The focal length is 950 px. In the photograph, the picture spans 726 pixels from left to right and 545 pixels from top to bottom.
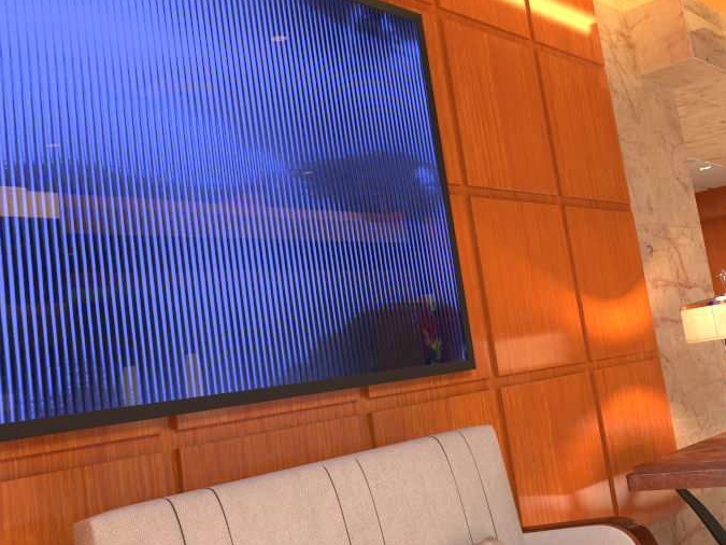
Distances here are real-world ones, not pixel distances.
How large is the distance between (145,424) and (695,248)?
4.20 m

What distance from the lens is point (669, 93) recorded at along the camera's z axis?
236 inches

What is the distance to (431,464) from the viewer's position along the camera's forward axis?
9.97 feet

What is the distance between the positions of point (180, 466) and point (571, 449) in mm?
2091

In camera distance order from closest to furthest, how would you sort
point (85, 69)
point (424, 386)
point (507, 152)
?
1. point (85, 69)
2. point (424, 386)
3. point (507, 152)

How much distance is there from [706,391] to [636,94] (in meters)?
1.81

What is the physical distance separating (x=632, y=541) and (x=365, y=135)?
1.64 m

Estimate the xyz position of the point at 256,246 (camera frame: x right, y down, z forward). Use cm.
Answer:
(-32, -8, 295)

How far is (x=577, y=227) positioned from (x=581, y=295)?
34 centimetres

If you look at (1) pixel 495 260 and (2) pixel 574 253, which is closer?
(1) pixel 495 260

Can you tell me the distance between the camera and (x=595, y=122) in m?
5.00

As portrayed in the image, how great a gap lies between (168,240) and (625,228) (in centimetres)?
303

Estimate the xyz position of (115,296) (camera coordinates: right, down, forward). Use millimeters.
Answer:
(-644, 61, 2552)

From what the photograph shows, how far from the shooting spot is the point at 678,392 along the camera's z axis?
5235 mm

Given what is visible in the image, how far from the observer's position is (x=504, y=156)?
424 centimetres

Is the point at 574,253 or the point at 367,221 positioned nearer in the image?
the point at 367,221

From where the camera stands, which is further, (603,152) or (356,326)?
(603,152)

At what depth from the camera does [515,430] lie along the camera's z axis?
3.91m

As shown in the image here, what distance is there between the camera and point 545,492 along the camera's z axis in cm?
399

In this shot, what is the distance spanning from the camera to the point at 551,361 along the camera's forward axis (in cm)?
421

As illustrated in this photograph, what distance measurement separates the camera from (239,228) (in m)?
2.91

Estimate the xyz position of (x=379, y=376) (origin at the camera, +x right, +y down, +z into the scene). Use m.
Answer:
(0.06, 0.35, 3.25)

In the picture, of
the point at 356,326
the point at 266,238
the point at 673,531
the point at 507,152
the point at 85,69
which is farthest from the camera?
the point at 673,531
